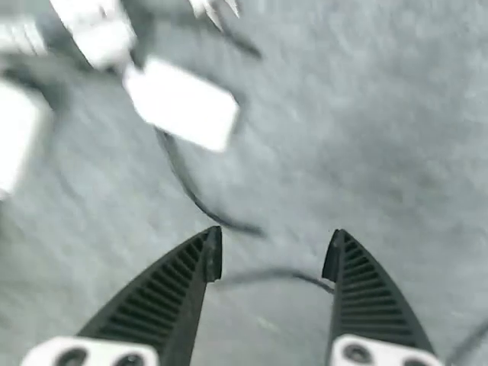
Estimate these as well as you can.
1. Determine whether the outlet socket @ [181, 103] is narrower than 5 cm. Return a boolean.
true
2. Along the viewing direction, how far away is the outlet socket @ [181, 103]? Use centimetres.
18.9 cm
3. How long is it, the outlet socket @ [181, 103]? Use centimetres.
6.8 cm
